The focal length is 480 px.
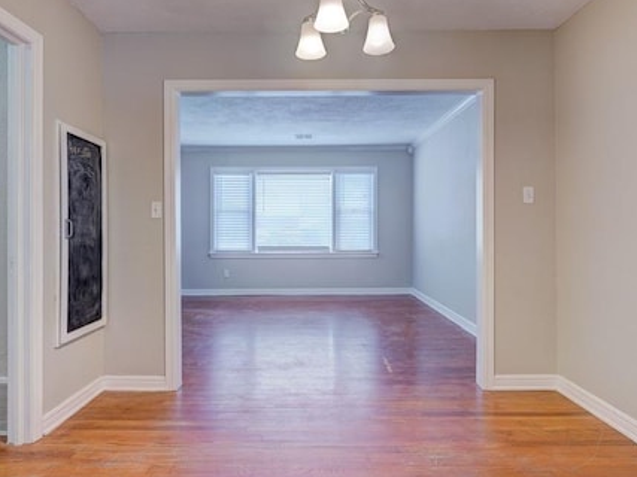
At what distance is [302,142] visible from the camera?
7.64 meters

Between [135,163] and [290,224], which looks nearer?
[135,163]

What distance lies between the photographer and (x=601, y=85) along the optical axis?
2801 millimetres

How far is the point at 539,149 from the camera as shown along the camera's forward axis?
10.8ft

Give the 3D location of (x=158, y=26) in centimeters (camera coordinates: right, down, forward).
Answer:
(-105, -140, 315)

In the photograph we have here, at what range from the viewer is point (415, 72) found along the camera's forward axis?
10.7 feet

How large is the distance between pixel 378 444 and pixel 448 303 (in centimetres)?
382

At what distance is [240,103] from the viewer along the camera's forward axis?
5.26 metres

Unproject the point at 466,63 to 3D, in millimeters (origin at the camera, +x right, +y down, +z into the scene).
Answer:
(999, -1188, 3287)

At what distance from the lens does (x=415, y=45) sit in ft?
10.7

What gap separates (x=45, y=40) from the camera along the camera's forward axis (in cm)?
257

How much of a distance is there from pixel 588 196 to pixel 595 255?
0.36 metres

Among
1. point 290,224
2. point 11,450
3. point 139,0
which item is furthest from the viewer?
point 290,224

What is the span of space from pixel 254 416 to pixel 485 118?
2440 mm

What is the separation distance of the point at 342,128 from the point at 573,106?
384 centimetres

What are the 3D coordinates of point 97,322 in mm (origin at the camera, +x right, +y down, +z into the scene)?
(-1447, 551, 3131)

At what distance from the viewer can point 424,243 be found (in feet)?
24.0

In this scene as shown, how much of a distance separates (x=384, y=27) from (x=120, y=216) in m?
2.12

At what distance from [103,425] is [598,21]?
365cm

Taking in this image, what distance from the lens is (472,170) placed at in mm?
5051

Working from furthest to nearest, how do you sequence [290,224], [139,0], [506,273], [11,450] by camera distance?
[290,224] > [506,273] > [139,0] > [11,450]

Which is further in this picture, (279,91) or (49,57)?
(279,91)
